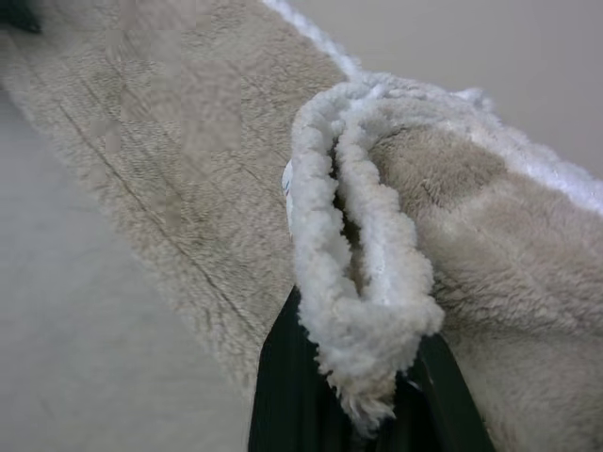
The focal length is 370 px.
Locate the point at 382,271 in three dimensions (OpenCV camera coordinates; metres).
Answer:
(0.016, 0.008, 0.067)

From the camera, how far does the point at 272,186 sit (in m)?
0.119

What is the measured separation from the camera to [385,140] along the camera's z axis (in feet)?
0.331

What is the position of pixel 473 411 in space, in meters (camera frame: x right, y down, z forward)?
(0.027, 0.029, 0.057)

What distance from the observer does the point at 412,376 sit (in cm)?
6.0

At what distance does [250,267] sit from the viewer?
10.9 centimetres

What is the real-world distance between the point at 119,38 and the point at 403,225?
0.463 feet

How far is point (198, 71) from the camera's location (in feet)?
0.459

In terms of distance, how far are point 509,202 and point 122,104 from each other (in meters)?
0.132

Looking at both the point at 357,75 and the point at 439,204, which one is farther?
the point at 357,75

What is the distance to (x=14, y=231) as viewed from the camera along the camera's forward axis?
128 millimetres

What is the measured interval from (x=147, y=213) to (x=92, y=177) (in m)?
0.027

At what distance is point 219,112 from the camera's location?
0.132 meters

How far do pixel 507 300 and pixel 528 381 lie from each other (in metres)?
0.017

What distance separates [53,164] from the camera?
5.25 inches

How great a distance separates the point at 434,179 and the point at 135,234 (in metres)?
0.091

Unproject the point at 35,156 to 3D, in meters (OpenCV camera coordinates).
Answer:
(-0.097, -0.026, 0.136)

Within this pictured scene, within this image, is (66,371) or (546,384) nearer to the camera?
(546,384)

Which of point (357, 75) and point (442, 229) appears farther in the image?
point (357, 75)

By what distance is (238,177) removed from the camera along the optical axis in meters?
0.122

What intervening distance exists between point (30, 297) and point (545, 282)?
5.79 inches
